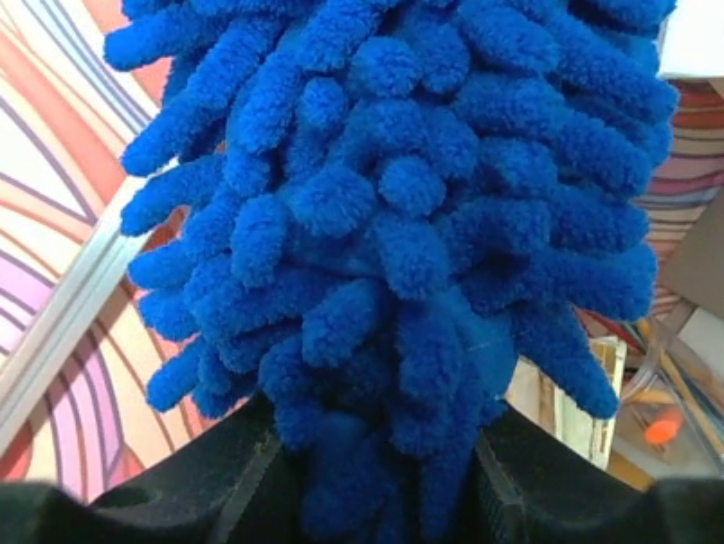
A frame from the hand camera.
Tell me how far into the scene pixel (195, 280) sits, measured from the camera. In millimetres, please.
106 millimetres

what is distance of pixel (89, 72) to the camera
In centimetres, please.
47 centimetres

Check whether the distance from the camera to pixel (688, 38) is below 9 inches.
yes

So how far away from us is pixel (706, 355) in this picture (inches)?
23 inches

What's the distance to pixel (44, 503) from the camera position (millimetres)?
35 millimetres

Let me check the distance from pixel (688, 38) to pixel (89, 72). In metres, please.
0.43 metres

